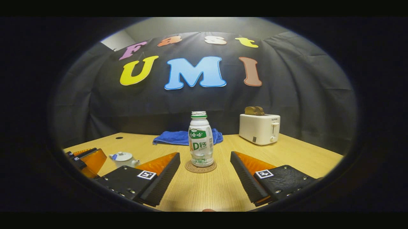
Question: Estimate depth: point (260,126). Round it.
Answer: 40 centimeters

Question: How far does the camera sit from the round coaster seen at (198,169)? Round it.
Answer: 25 centimeters

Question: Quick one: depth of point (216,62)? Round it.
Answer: 59 centimeters

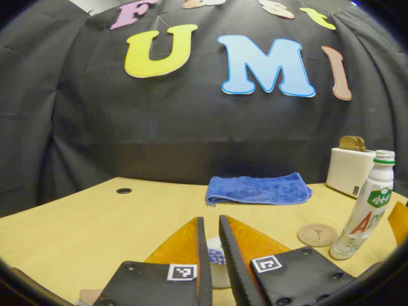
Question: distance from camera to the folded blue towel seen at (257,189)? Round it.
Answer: 51 centimeters

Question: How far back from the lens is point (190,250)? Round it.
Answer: 9 centimeters

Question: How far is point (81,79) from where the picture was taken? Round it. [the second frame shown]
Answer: 59 centimeters

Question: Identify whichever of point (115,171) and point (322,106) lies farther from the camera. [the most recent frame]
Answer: point (115,171)

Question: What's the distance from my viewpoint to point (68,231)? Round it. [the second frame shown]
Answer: 23 centimeters

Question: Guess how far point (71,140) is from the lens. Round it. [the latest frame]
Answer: 65 centimeters

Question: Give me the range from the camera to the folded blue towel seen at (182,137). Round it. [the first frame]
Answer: 52 centimeters

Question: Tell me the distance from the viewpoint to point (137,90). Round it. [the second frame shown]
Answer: 61 centimeters

